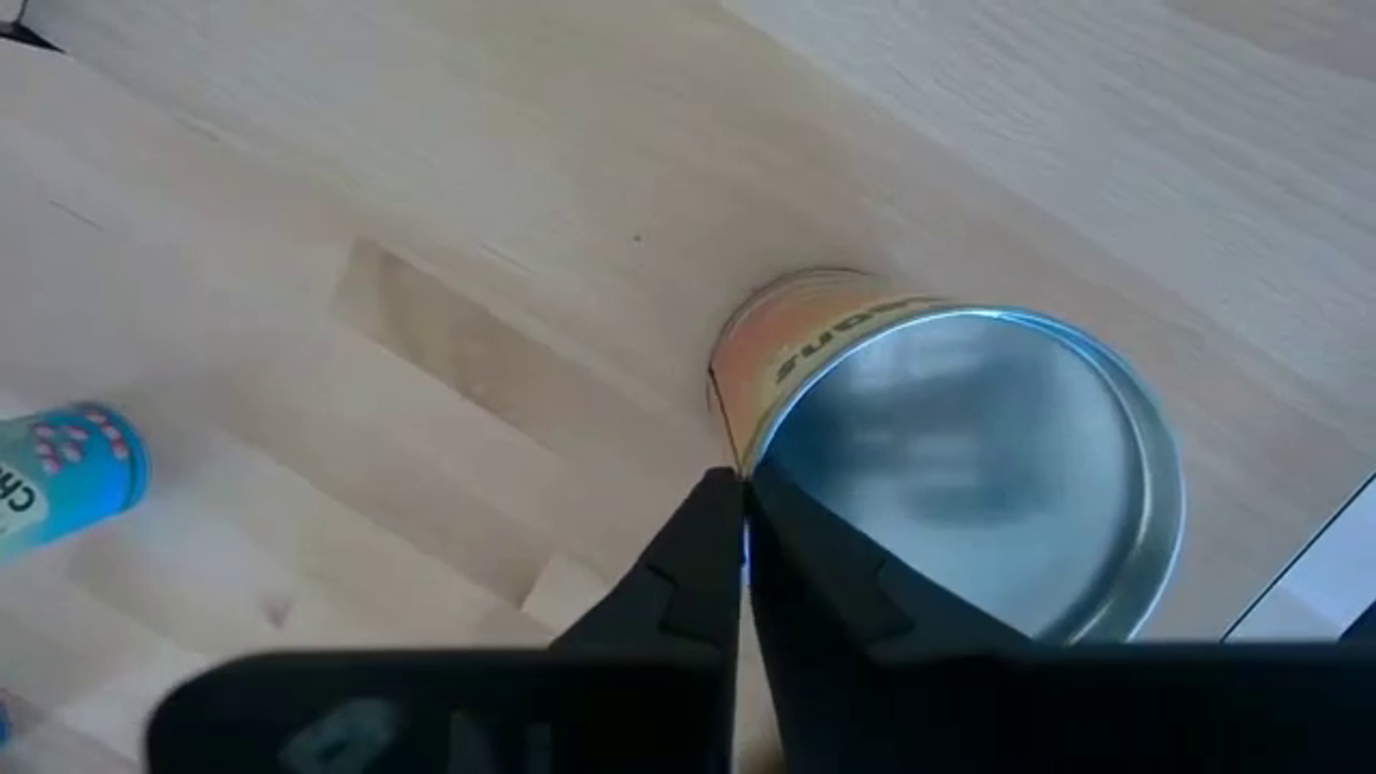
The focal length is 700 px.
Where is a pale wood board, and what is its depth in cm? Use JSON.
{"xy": [527, 175], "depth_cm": 20.1}
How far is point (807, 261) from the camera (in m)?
0.198
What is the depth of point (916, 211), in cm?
19.1
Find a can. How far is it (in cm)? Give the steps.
Position in the image: (74, 459)
Opposite edges: (50, 412), (79, 529)
Size in pixels = sqrt((79 - 50)^2 + (529 - 412)^2) = 121 px
Actual size: about 6.4 cm
Distance from the camera = focal length * actual size / size in pixels = 700 * 6.4 / 121 = 37.0 cm
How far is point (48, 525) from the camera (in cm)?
34.6
